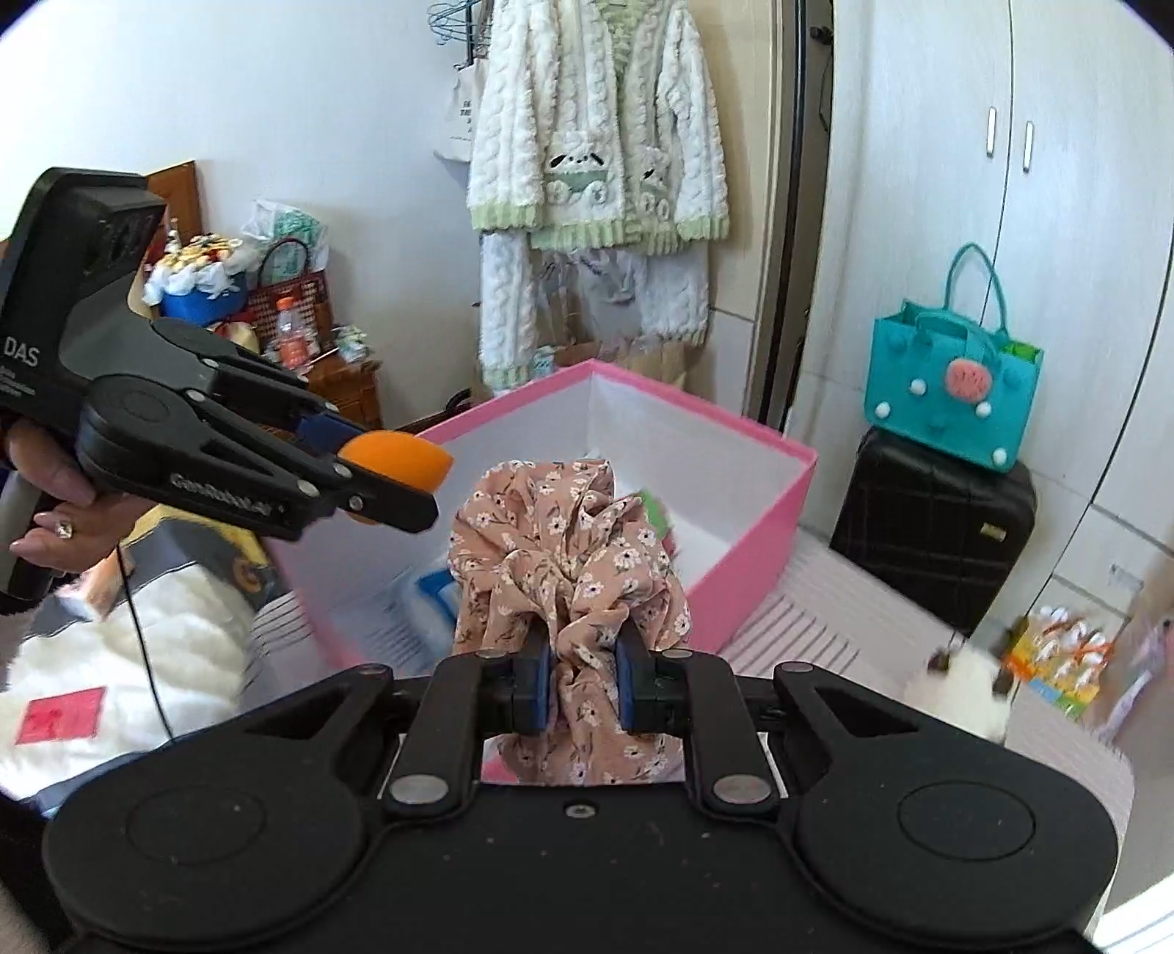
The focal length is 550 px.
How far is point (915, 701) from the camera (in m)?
0.259
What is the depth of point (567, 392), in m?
0.426
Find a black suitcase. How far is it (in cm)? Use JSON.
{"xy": [935, 525], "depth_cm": 78.4}
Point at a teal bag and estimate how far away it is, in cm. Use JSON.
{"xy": [952, 385], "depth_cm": 69.5}
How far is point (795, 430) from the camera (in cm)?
115.6
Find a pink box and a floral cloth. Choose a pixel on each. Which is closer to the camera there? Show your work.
Pink box: at (731, 481), depth ≈ 38.5 cm
Floral cloth: at (544, 541), depth ≈ 15.2 cm
Depths: 15.2 < 38.5
Answer: floral cloth
